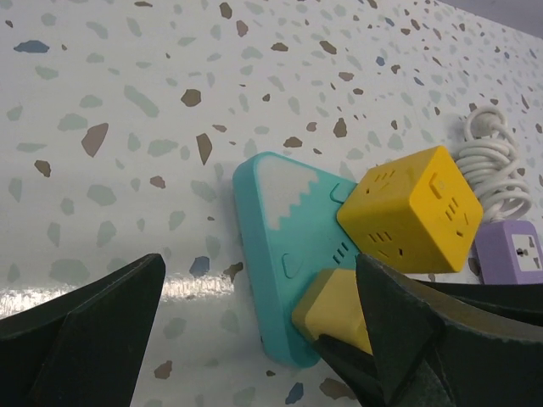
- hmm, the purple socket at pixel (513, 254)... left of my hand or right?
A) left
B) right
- B) right
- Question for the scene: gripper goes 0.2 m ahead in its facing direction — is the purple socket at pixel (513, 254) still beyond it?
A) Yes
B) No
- B) No
